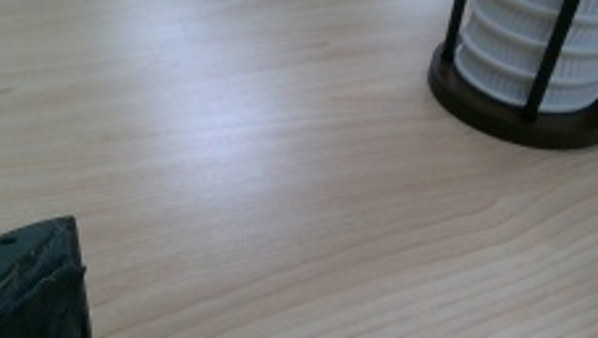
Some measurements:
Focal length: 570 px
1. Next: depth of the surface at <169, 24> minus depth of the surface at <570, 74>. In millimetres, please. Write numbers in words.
Seventy-nine millimetres
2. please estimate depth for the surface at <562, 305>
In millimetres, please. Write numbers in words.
Two hundred four millimetres
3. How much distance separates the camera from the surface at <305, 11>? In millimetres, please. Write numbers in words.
Three hundred eighty-four millimetres
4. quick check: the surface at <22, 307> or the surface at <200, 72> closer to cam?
The surface at <22, 307>
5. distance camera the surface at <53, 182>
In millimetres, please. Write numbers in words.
Two hundred thirty-five millimetres
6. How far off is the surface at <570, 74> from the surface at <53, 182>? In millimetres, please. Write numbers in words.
Two hundred thirty-nine millimetres
